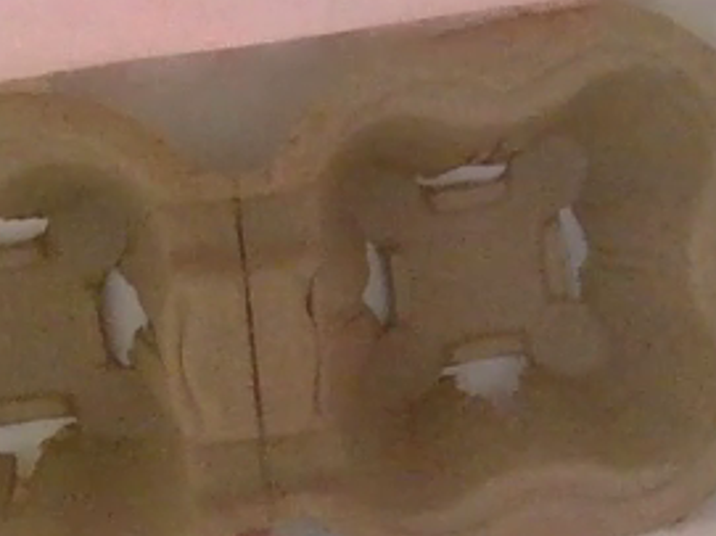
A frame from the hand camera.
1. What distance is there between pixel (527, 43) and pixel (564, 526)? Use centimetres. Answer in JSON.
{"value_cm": 9.9}
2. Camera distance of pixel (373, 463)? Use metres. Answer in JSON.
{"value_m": 0.214}
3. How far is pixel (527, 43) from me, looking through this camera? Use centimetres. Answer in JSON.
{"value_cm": 19.7}
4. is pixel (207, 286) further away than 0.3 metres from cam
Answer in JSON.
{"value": false}
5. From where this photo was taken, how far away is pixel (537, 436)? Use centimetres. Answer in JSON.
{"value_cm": 22.1}
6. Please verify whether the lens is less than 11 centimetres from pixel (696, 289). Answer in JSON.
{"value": false}
